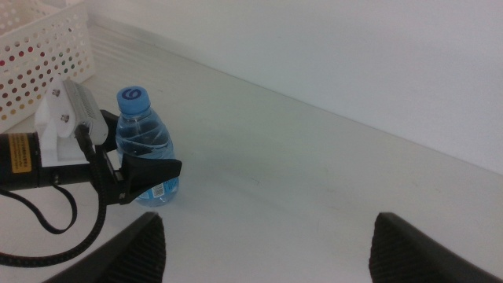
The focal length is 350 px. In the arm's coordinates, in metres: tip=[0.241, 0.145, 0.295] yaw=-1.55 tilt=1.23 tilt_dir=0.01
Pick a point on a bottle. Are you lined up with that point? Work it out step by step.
Bottle: at (142, 134)
Where the gripper would land if lowered straight down: below the image
Error right in the image ~ -0.117 m
Error up in the image ~ 0.223 m
Image right, in the arm's axes = (cos(yaw), sin(yaw)) = (cos(-1.55), sin(-1.55)) = (0.021, -1.000)
Image up, in the arm's axes = (-sin(yaw), cos(yaw)) = (1.000, 0.021)
Move = error right * image right + error up * image up = -0.117 * (0.021, -1.000) + 0.223 * (1.000, 0.021) = (0.221, 0.122) m
New position = tip + move = (0.241, 0.145) + (0.221, 0.122) = (0.462, 0.267) m
Length of the move = sqrt(0.221**2 + 0.122**2) = 0.252 m
Lined up (within 0.02 m)? 0.252 >= 0.02, so no
